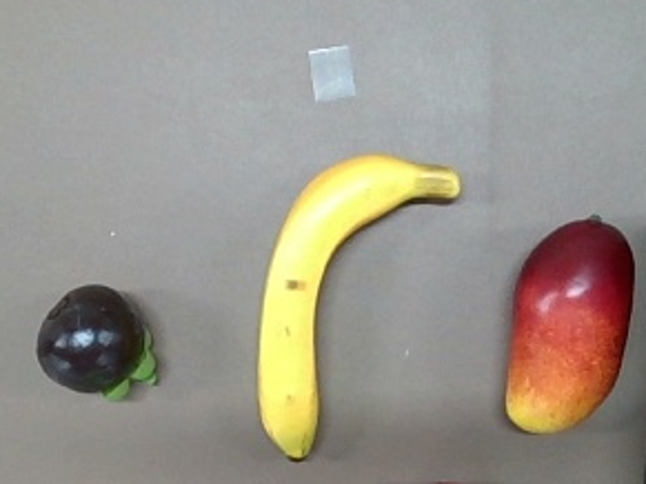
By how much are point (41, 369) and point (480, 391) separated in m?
0.271

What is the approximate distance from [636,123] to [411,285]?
0.516 ft

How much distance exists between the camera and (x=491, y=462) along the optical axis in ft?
1.671

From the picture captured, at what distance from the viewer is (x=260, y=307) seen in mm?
519

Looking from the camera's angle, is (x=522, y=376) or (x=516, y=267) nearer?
(x=522, y=376)

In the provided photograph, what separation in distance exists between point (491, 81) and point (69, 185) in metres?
0.258

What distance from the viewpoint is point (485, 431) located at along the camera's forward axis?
20.05 inches

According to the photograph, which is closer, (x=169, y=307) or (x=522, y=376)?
(x=522, y=376)

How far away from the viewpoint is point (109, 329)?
0.475 meters

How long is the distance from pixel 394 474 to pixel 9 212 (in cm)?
28.4

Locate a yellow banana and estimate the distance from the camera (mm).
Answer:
(309, 305), 482 mm

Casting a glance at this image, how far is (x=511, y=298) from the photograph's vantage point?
0.508 metres

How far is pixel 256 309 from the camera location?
51.9cm

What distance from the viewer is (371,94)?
513 millimetres

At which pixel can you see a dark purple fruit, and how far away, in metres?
(89, 338), 0.471 metres

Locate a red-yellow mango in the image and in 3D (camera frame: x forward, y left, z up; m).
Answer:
(569, 325), at (0.450, -0.129, -0.044)

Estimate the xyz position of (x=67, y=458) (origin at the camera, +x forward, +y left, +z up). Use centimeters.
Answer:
(52.9, 16.1, -13.6)

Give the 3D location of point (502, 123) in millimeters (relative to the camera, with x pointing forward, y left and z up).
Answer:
(507, -104, 67)

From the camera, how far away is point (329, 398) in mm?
516
